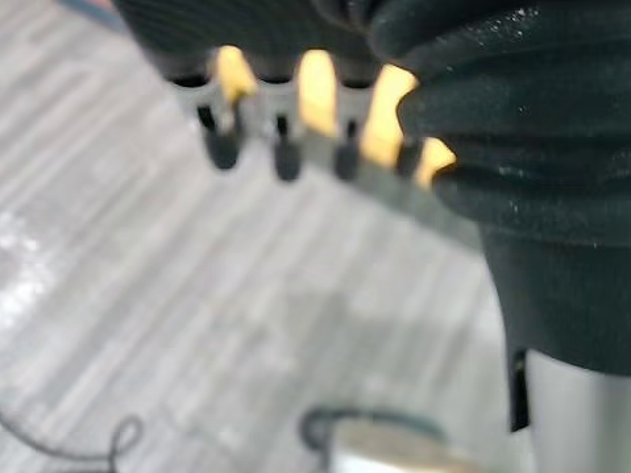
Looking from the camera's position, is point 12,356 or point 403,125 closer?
point 403,125

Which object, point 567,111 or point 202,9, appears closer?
point 567,111

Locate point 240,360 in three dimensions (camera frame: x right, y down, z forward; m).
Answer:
(-0.097, 0.161, 0.506)

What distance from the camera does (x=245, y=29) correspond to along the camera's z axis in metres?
0.10

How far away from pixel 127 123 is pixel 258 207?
0.914 feet

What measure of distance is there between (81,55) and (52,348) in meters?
0.54

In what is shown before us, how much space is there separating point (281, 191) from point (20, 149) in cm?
42.9

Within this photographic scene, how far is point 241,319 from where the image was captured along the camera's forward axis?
0.53 m

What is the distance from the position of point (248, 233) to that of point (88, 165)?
0.936 ft

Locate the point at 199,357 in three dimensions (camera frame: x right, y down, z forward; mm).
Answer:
(-150, 158, 504)

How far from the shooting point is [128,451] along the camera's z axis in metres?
0.45

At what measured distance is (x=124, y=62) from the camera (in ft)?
2.40

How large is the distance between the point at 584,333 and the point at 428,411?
48.3 cm

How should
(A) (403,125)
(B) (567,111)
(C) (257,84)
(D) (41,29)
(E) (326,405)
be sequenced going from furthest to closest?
(D) (41,29) > (E) (326,405) > (C) (257,84) > (A) (403,125) > (B) (567,111)

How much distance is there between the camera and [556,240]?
0.06 m

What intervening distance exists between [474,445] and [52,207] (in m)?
0.67

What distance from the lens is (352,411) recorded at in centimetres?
48.6

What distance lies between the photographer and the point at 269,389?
0.49 meters

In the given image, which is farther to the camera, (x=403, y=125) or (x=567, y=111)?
(x=403, y=125)

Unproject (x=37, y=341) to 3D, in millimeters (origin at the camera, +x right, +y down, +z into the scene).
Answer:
(-361, 137, 499)

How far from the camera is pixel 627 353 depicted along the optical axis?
65 millimetres

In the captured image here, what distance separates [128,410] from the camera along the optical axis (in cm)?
47.0

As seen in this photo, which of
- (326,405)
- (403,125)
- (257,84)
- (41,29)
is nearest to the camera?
(403,125)
